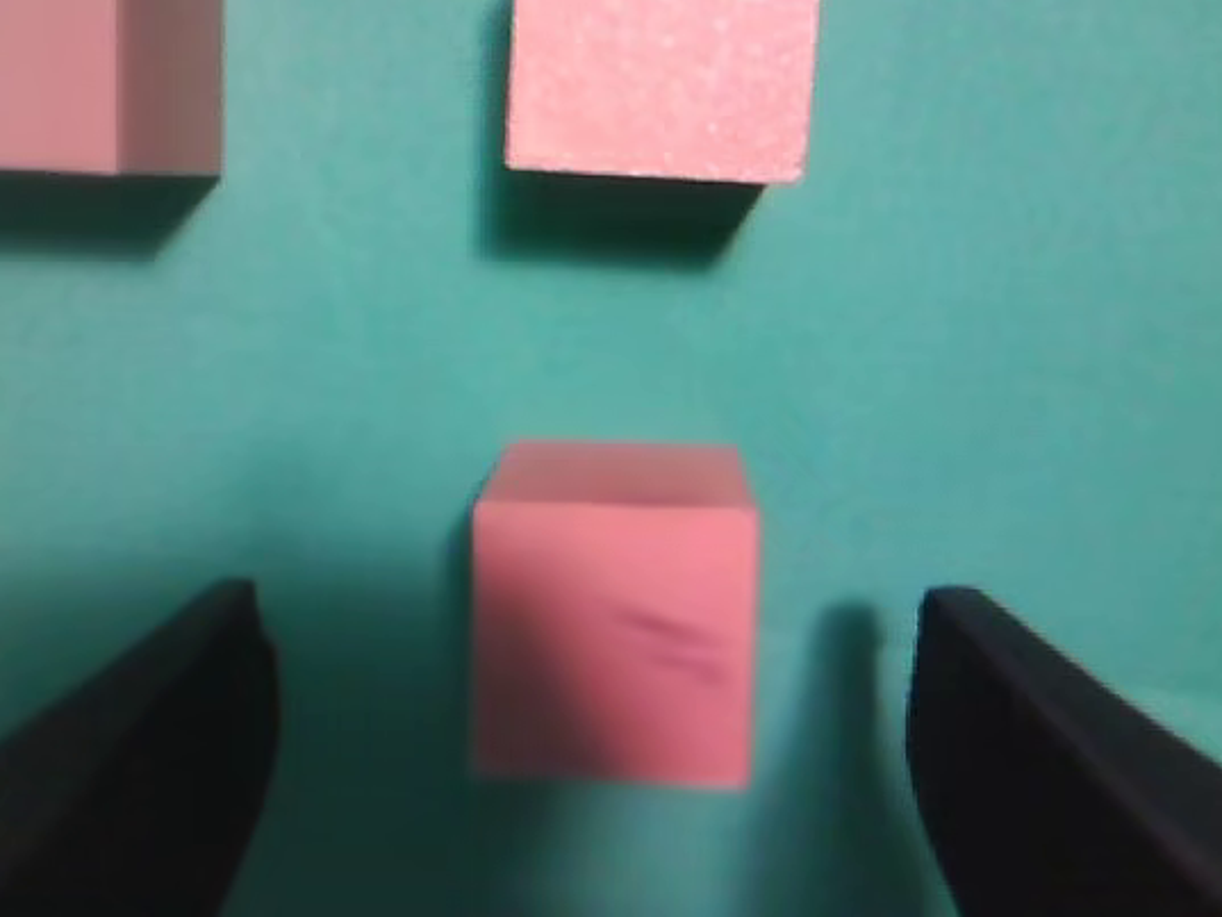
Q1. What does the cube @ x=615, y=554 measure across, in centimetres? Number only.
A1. 2.9

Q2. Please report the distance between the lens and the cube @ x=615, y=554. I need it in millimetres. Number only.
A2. 114

